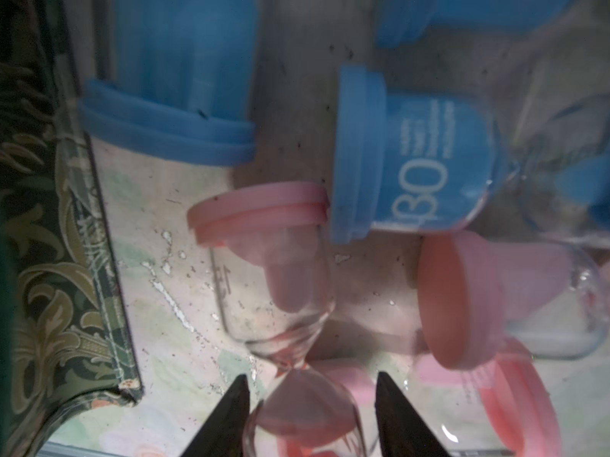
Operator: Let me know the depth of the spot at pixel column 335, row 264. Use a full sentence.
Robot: The spot at pixel column 335, row 264 is at a depth of 11.0 cm.
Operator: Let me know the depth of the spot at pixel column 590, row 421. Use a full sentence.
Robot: The spot at pixel column 590, row 421 is at a depth of 13.2 cm.
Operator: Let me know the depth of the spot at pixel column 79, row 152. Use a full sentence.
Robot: The spot at pixel column 79, row 152 is at a depth of 9.8 cm.
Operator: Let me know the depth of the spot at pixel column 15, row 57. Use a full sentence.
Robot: The spot at pixel column 15, row 57 is at a depth of 8.4 cm.
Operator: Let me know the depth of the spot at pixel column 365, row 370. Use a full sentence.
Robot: The spot at pixel column 365, row 370 is at a depth of 12.9 cm.
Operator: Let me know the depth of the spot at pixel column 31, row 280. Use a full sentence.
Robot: The spot at pixel column 31, row 280 is at a depth of 10.8 cm.
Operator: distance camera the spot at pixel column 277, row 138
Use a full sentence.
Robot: The distance between the lens and the spot at pixel column 277, row 138 is 9.2 cm.
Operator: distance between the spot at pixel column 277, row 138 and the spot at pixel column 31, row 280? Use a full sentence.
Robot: The segment joining the spot at pixel column 277, row 138 and the spot at pixel column 31, row 280 has a length of 11.9 cm.
